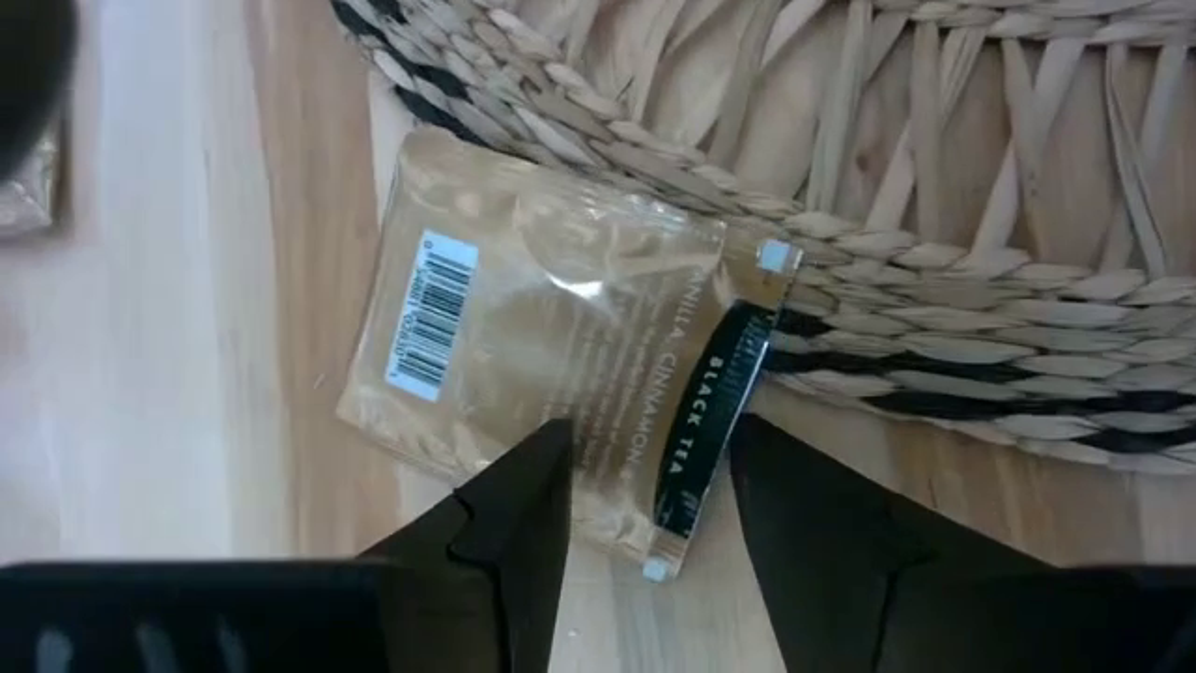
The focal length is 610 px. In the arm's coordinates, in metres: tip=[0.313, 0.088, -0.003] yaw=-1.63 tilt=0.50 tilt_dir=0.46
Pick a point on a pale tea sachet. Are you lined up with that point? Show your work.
Pale tea sachet: pixel (559, 356)
Where the gripper would land: (657, 447)
Gap right in the picture ≈ -0.016 m
Gap up in the picture ≈ 0.016 m
Picture right, in the arm's axes = (cos(yaw), sin(yaw)) = (cos(-1.63), sin(-1.63)) = (-0.059, -0.998)
Picture up, in the arm's axes = (-sin(yaw), cos(yaw)) = (0.998, -0.059)
Move = gap right × picture right + gap up × picture up = -0.016 × (-0.059, -0.998) + 0.016 × (0.998, -0.059) = (0.017, 0.015) m
Target = tip + move = (0.313, 0.088) + (0.017, 0.015) = (0.330, 0.103) m
Distance to move = √(0.017² + 0.015²) = 0.023 m
Lined up (within 0.02 m)? 0.023 ≥ 0.02, so no
